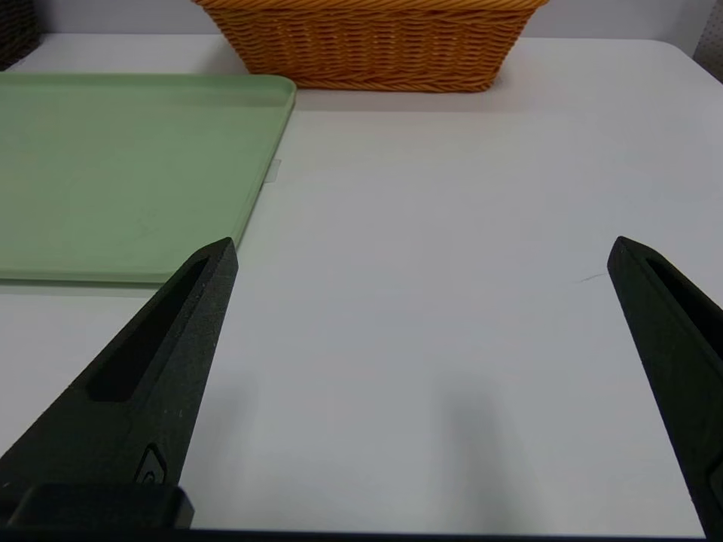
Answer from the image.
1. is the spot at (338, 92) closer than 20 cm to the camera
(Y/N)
N
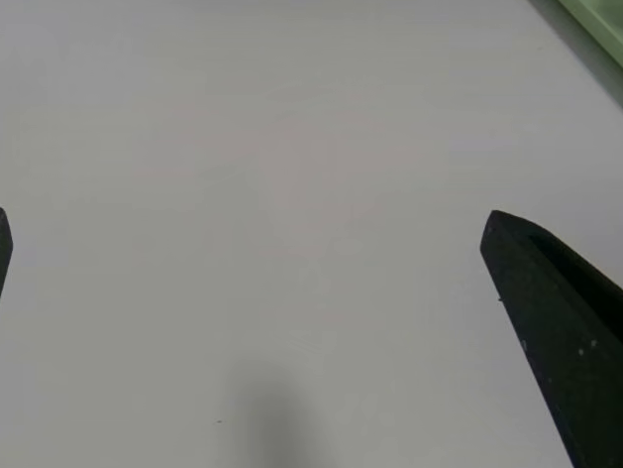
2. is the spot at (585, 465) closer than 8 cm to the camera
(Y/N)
N
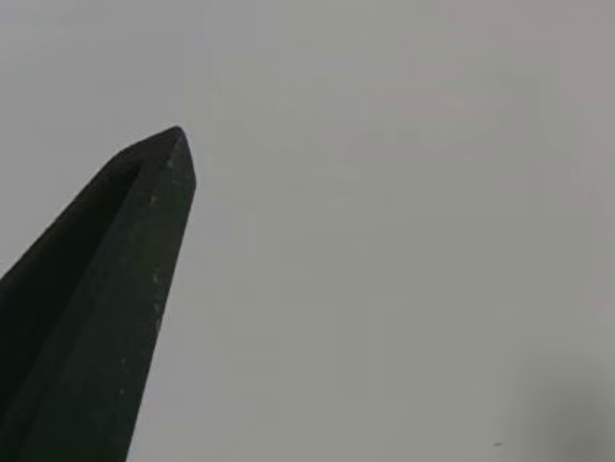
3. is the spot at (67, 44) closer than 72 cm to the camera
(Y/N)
Y
